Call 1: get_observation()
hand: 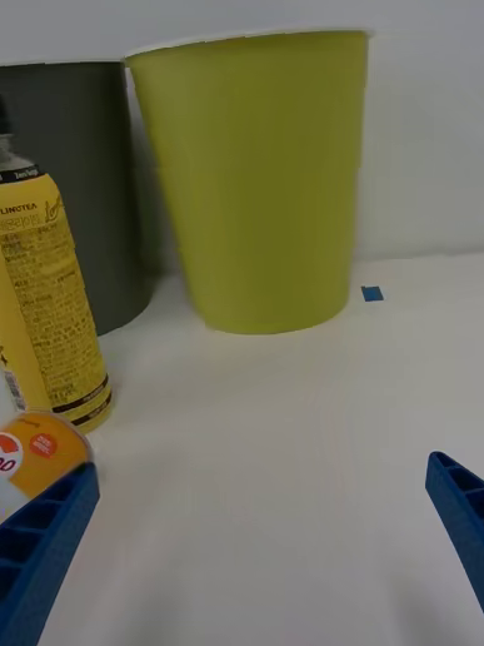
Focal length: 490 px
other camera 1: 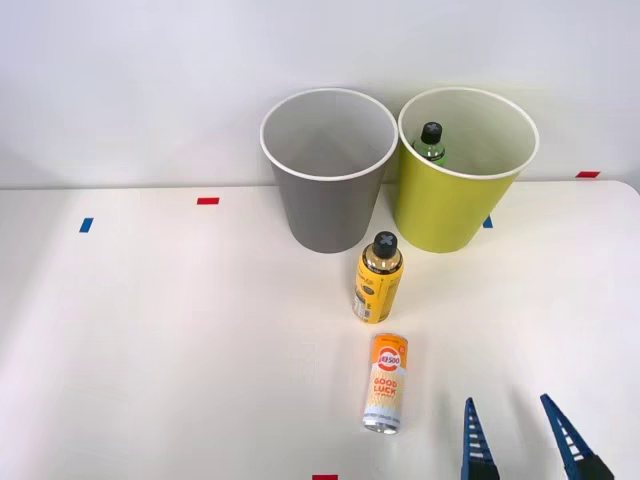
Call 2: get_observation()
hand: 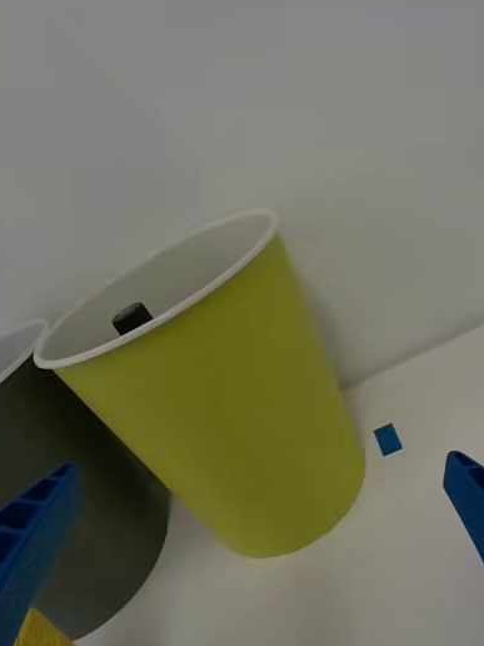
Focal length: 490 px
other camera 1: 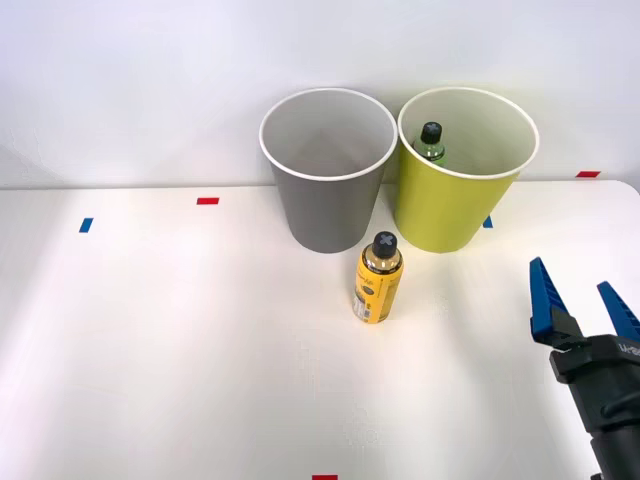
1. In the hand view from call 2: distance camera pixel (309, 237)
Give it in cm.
47.2
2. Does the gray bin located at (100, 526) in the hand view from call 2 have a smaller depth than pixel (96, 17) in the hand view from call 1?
yes
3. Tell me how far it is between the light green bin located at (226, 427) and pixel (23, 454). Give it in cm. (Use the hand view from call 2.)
15.2
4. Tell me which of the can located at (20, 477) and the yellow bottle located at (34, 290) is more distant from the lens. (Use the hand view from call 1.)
yellow bottle
